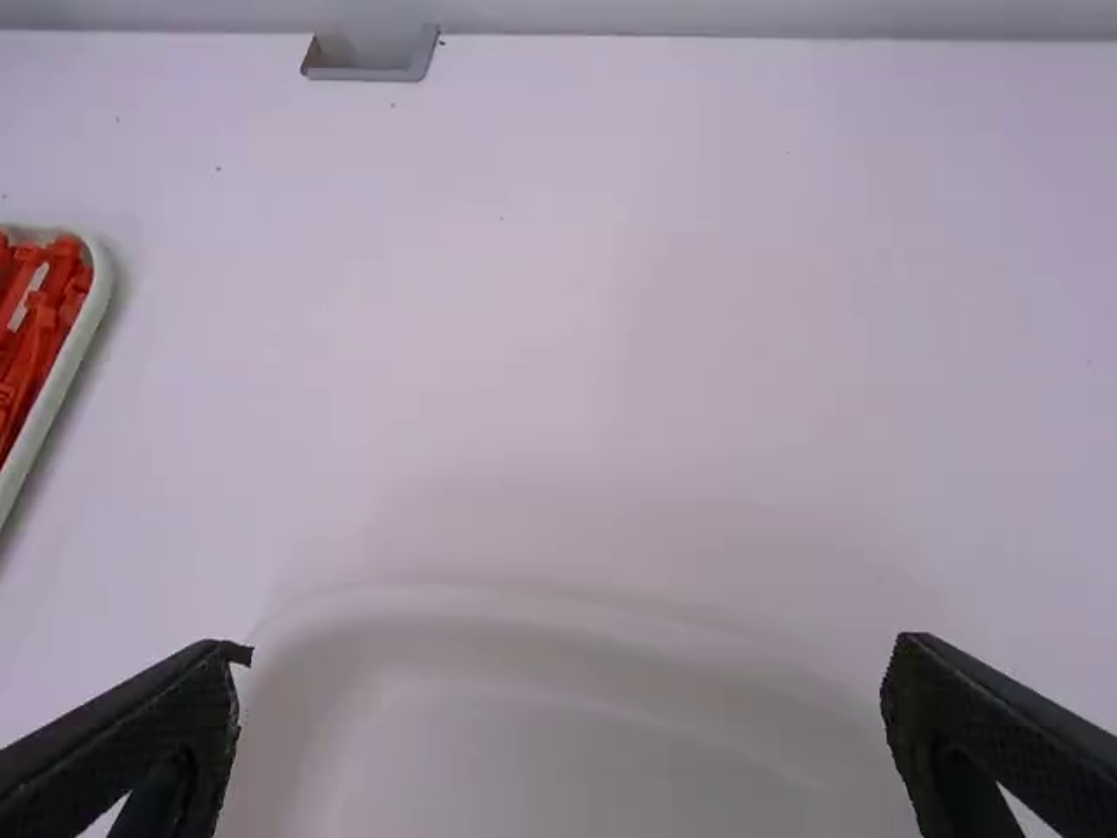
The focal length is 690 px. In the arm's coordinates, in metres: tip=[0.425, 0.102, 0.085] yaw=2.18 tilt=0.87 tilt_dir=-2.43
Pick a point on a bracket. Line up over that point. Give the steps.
Bracket: at (370, 53)
Spot straight below the gripper: (617, 702)
Error right in the image ~ -0.111 m
Error up in the image ~ 0.303 m
Image right, in the arm's axes = (cos(yaw), sin(yaw)) = (cos(2.18), sin(2.18)) = (-0.572, 0.820)
Image up, in the arm's axes = (-sin(yaw), cos(yaw)) = (-0.820, -0.572)
Move = error right * image right + error up * image up = -0.111 * (-0.572, 0.820) + 0.303 * (-0.820, -0.572) = (-0.185, -0.264) m
Goal = tip + move = (0.425, 0.102) + (-0.185, -0.264) = (0.240, -0.162) m
Length of the move = sqrt((-0.185)**2 + (-0.264)**2) = 0.322 m
Lined up before moving (within 0.02 m)? 0.322 >= 0.02, so no
